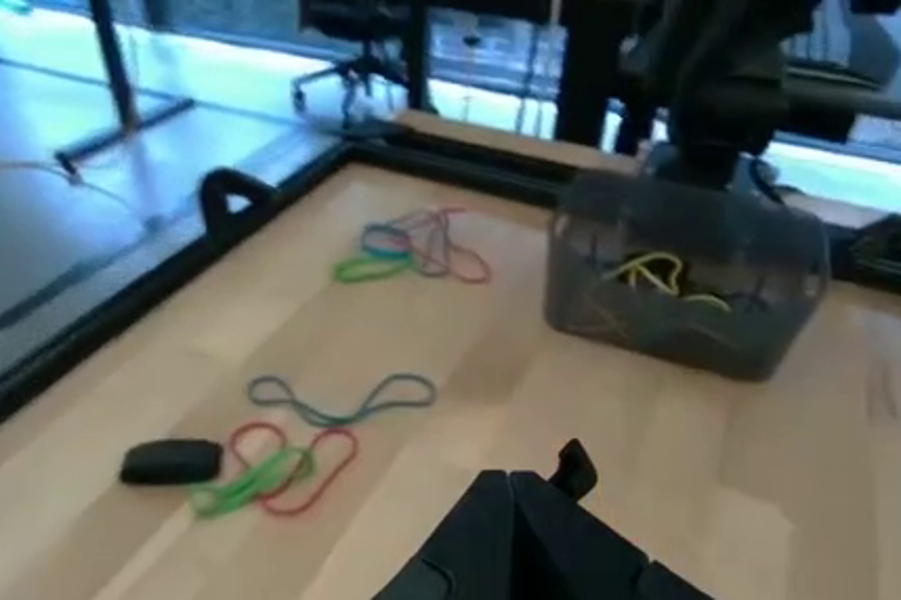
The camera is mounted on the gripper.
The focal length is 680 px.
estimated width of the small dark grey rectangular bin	18 centimeters.
